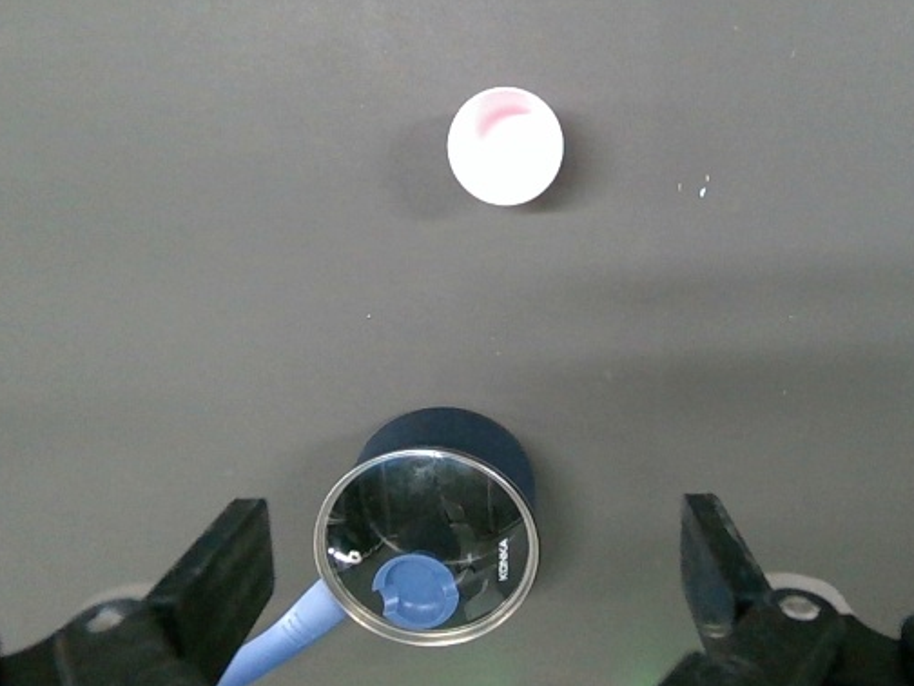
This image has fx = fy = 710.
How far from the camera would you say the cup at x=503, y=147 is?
~51.2 cm
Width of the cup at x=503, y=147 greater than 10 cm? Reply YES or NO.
NO
